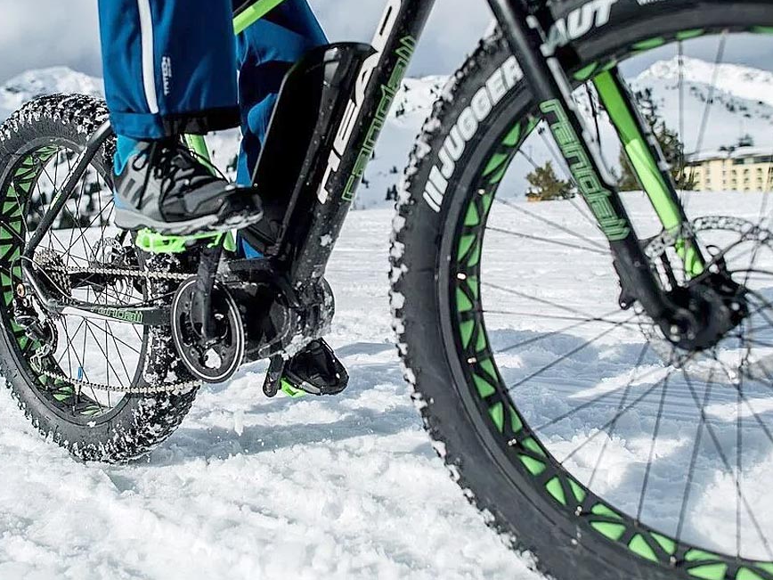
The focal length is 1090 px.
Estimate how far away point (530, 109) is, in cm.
151.6
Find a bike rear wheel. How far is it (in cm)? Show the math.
Pixel: (69, 261)
Endpoints: (21, 109), (117, 461)
Apparent size = √((117 − 21)² + (461 − 109)²) = 365 px
Actual size ≈ 78.8 cm
Depth = focal length × actual size / apparent size = 1090 × 78.8 / 365 = 235.3 cm
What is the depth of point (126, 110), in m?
1.78
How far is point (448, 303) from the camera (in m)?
1.59
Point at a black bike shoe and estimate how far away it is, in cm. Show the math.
Pixel: (177, 193)
Endpoints: (113, 177), (261, 215)
Apparent size = √((261 − 113)² + (215 − 177)²) = 153 px
Actual size ≈ 24.9 cm
Depth = focal length × actual size / apparent size = 1090 × 24.9 / 153 = 177.4 cm
